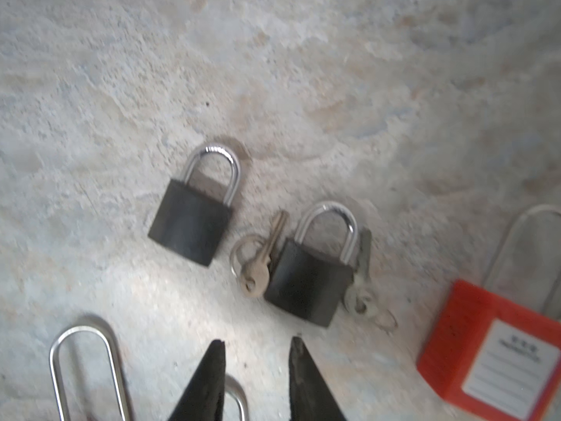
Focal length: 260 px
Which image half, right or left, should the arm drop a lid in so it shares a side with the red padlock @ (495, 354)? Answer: Right.
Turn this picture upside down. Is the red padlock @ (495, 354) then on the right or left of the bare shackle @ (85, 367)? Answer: Left.
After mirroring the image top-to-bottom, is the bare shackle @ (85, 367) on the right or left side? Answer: Left.
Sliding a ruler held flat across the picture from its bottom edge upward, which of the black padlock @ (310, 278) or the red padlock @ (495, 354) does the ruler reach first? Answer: The red padlock.
